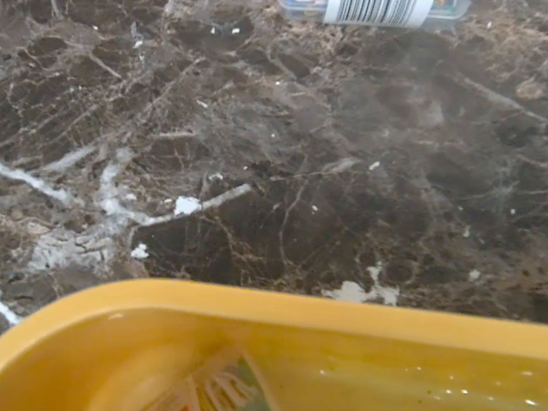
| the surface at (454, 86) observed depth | 174 millimetres |
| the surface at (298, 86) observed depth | 172 millimetres |
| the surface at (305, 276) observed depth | 152 millimetres |
